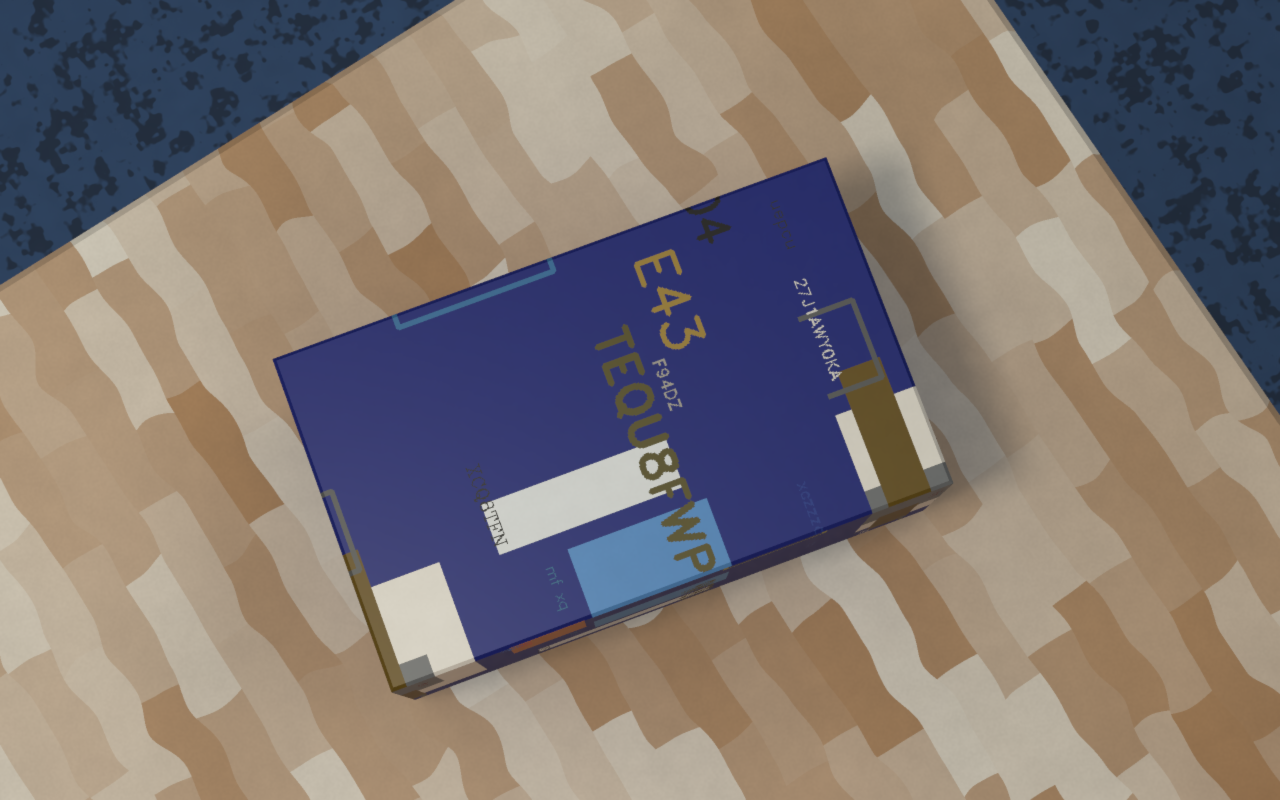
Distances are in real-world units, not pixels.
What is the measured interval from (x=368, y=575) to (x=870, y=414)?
11.2cm

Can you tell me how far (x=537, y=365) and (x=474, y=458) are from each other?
0.024 meters

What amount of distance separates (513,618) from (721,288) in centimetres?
8.3

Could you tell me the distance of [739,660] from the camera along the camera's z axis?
624 millimetres

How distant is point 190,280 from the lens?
63.6cm

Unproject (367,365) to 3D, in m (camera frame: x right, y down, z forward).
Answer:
(-0.058, -0.007, 0.570)

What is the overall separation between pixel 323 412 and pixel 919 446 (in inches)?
5.01

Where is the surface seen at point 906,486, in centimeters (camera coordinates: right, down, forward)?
(5.7, 1.8, 56.7)

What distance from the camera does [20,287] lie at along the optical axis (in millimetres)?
636

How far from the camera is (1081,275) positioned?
0.637 meters

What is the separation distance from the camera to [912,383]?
0.570m

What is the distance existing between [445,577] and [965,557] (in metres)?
0.134

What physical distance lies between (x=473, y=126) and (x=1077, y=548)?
17.5 cm

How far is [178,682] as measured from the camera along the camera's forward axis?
623mm

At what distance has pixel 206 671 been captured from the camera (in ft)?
2.046

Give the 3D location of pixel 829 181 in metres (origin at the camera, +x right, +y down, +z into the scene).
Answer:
(0.041, -0.047, 0.576)

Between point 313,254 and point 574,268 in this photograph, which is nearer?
point 574,268

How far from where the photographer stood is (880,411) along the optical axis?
569 millimetres

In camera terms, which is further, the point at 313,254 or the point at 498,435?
the point at 313,254

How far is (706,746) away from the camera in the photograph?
62.1 cm
